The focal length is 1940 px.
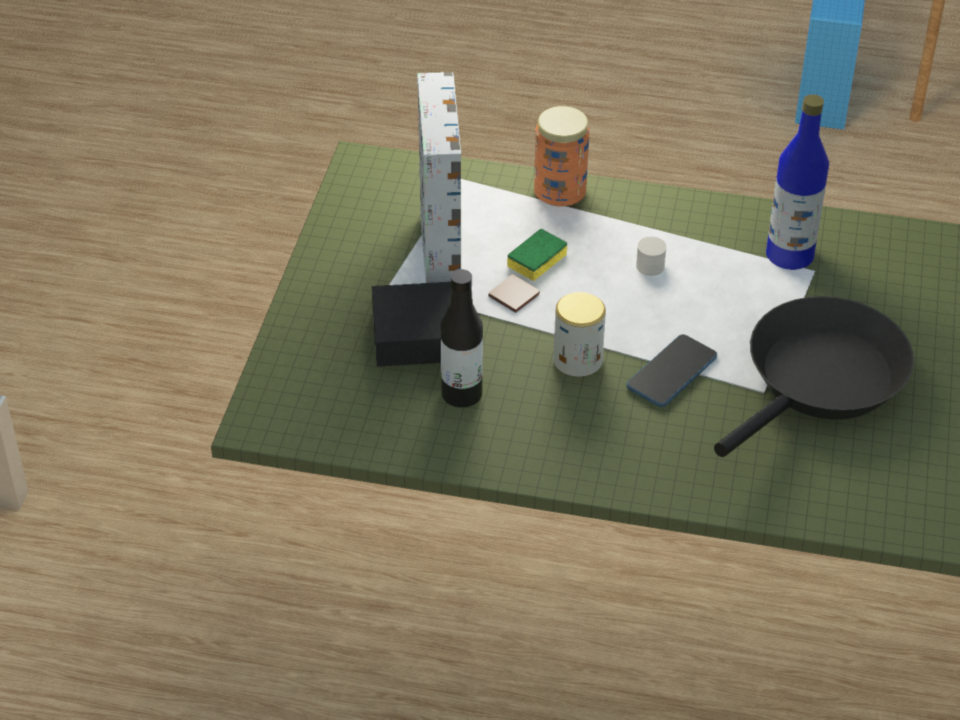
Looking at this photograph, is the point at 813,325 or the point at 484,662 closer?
the point at 813,325

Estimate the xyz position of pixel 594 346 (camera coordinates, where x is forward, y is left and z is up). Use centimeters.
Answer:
(283.8, -16.7, 2.0)

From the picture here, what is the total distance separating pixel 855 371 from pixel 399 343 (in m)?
0.68

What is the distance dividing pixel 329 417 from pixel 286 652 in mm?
881

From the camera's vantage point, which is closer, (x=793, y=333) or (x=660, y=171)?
(x=793, y=333)

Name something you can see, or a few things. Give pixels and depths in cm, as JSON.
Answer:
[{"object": "box", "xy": [409, 322], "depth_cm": 288.3}, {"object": "cylinder", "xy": [651, 256], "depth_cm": 300.7}]

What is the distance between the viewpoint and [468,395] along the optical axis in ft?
9.24

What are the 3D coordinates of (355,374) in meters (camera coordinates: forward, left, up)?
(2.880, 0.185, -0.022)

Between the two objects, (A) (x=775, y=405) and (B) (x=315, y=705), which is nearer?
(A) (x=775, y=405)

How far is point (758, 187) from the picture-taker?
452.3 cm

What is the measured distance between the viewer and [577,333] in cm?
281.2

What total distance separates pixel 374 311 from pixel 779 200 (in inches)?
25.35

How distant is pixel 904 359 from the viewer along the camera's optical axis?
2.86 meters

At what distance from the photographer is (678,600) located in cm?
365.0

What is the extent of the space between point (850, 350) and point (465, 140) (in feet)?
6.24

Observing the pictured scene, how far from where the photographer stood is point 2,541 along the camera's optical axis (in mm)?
3746

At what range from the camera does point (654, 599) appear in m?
3.65

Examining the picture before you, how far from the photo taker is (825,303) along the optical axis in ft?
9.63
